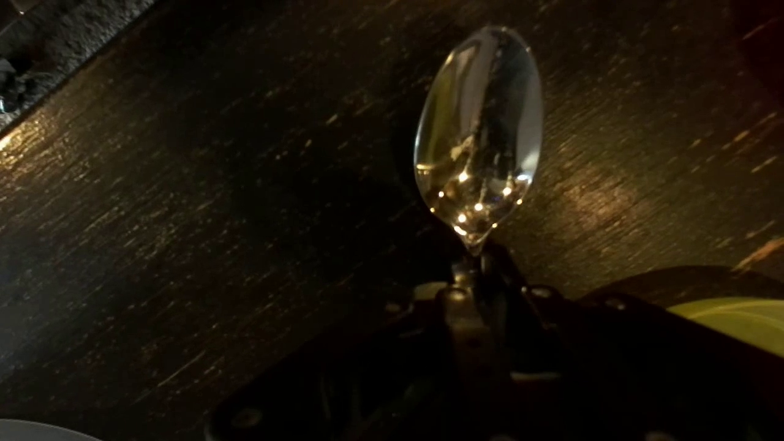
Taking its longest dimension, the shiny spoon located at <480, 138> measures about 0.07 meters.
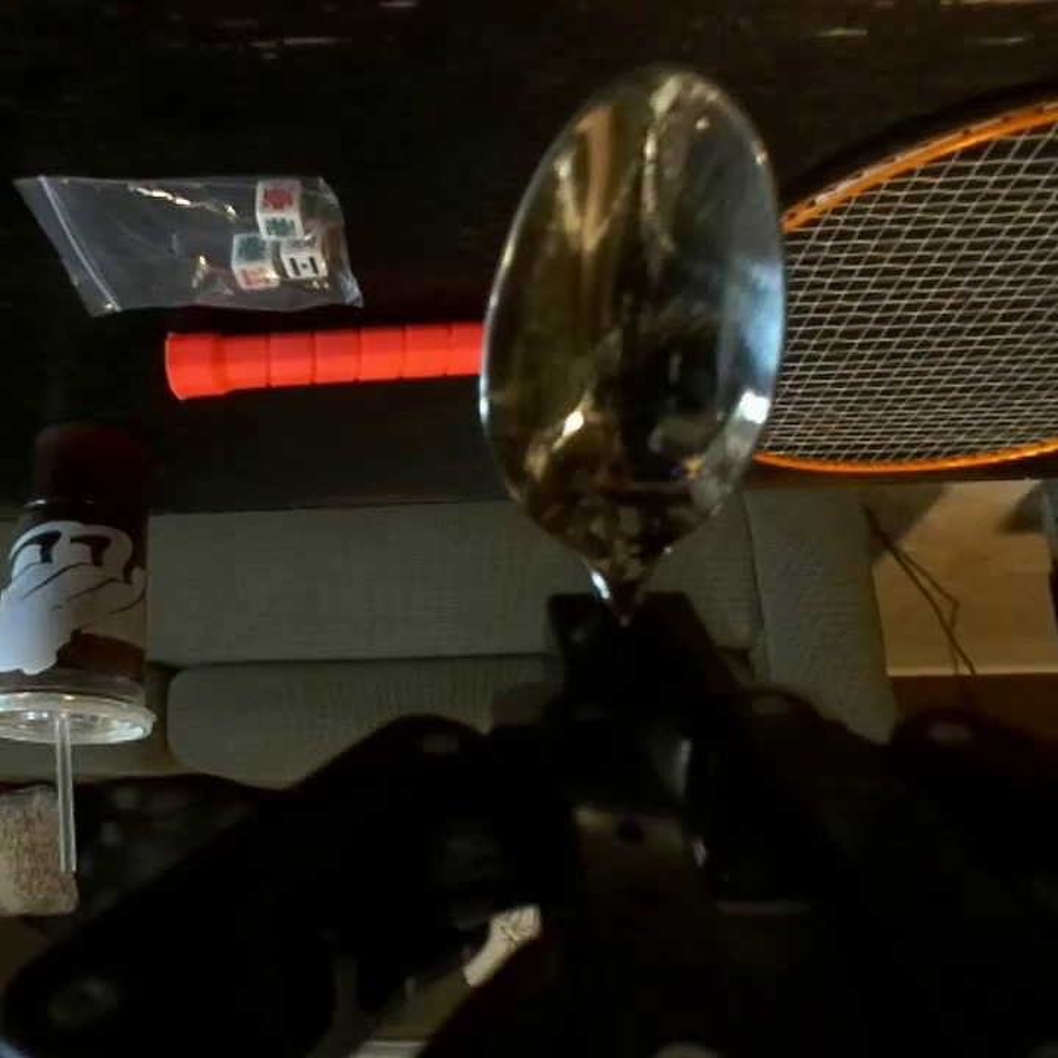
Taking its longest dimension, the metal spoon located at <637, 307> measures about 0.07 meters.
